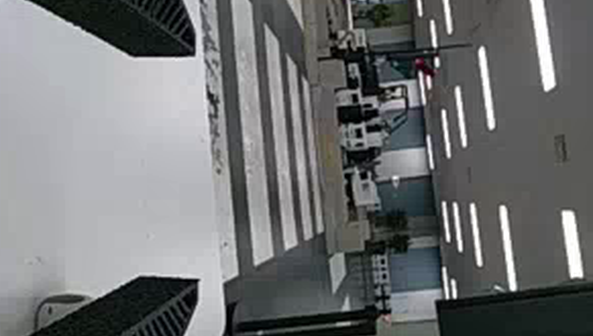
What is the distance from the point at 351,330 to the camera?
2.27 m

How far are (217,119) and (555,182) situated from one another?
328.8cm

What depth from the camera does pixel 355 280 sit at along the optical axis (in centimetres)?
1008.5

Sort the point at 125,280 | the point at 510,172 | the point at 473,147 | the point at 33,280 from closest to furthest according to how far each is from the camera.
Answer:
1. the point at 33,280
2. the point at 125,280
3. the point at 510,172
4. the point at 473,147

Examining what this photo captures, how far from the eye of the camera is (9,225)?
372 mm

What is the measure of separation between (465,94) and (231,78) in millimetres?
5896

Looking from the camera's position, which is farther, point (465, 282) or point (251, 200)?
point (465, 282)

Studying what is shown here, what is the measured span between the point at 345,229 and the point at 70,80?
22.221 ft

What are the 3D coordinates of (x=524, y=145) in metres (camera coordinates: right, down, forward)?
(2.687, -0.264, 4.896)

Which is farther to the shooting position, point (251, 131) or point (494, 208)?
point (494, 208)

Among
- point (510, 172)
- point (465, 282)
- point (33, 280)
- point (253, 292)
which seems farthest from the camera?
point (465, 282)

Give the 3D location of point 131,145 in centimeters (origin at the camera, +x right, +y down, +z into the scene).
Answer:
(-18.8, -2.6, 54.4)

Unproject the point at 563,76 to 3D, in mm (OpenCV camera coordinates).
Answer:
(2374, -820, 3641)

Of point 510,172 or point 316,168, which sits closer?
point 510,172

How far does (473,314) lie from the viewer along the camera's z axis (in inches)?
61.02

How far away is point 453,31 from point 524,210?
4.37 meters

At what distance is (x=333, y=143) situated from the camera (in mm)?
7717

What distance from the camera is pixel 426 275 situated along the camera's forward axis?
1316.2 cm

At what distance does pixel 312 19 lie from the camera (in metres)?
6.96

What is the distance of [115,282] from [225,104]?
8.787 feet

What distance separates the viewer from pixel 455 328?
1.55 m

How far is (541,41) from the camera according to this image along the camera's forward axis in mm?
3988

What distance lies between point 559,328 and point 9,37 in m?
1.72
